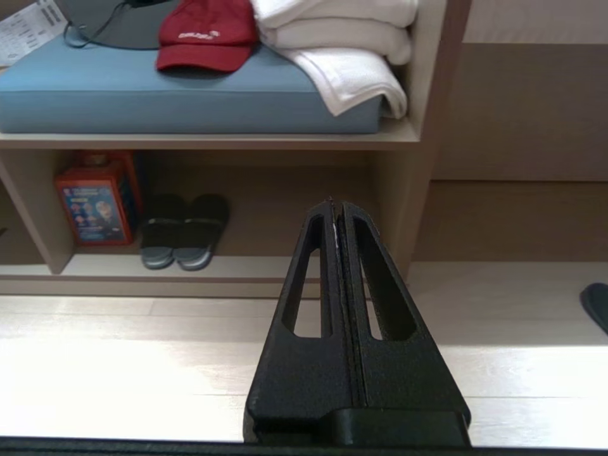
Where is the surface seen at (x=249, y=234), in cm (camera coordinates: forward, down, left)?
(107.9, 1.5, 14.3)

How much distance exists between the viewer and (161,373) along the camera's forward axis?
848mm

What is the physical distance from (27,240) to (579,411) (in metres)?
1.316

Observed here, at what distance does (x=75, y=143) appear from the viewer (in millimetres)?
747

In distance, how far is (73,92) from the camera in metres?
0.712

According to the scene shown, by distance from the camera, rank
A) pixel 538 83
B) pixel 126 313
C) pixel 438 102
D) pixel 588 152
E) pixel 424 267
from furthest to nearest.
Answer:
pixel 588 152, pixel 538 83, pixel 424 267, pixel 126 313, pixel 438 102

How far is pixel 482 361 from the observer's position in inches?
34.68

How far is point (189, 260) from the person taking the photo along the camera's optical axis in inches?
38.09

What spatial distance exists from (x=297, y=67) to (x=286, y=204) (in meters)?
0.485

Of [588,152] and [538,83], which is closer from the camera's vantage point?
[538,83]

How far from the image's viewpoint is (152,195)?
1187mm

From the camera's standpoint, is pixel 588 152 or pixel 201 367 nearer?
pixel 201 367

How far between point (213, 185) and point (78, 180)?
0.401 m

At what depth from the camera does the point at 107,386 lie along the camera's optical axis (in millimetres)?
824

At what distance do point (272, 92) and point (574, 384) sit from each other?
0.836m

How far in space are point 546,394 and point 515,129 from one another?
810 millimetres

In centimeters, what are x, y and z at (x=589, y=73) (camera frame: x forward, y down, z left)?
(118.1, -44.3, -82.1)

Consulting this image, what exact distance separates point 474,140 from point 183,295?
995 mm

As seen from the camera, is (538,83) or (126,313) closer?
(126,313)

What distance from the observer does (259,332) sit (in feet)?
3.047

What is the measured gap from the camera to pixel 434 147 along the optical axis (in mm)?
750

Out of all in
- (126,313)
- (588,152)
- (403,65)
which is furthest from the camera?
(588,152)

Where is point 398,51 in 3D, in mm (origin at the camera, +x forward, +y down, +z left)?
(796, -341, -183)
